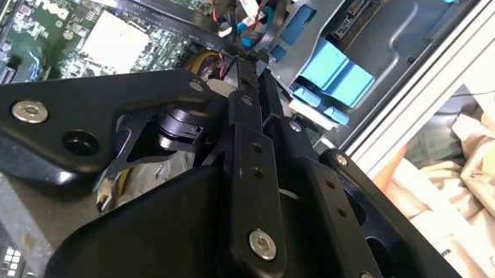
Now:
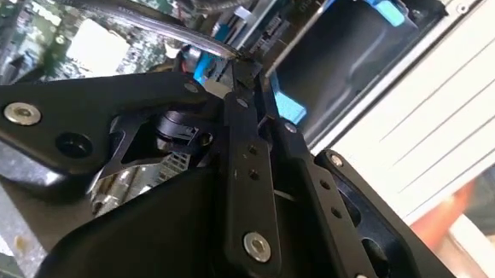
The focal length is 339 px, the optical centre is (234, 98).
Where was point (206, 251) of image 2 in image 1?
on the gripper
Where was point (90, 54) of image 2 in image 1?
[103, 48]
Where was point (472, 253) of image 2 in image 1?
[411, 187]
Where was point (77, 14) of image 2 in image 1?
[88, 6]
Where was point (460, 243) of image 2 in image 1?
[402, 181]
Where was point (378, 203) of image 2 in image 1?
on the gripper
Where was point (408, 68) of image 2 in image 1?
[457, 35]
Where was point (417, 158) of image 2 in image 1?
hidden
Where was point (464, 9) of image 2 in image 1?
out of view
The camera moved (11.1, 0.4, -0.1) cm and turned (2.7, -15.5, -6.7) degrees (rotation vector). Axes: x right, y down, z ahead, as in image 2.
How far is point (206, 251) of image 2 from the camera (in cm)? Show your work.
In image 1: it moves with the camera, so can't triangulate
Depth by eye ≈ 6.7 cm
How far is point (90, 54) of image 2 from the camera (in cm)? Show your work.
In image 1: (103, 48)
Lens distortion: small
Without the rotation = (103, 48) rotated by (-2.7, 15.5, 6.7) degrees = (206, 58)
Disparity in x = 206 − 90 = 116 px
Pixels from centre = 206 − 234 = -28 px
Depth = (focal length × move right − pixels from centre × move ahead) / disparity = (339 × 11.1 − (-28) × (-0.1)) / 116 = (3762.9 − 2.8) / 116 = 3760.1 / 116 = 32.4 cm
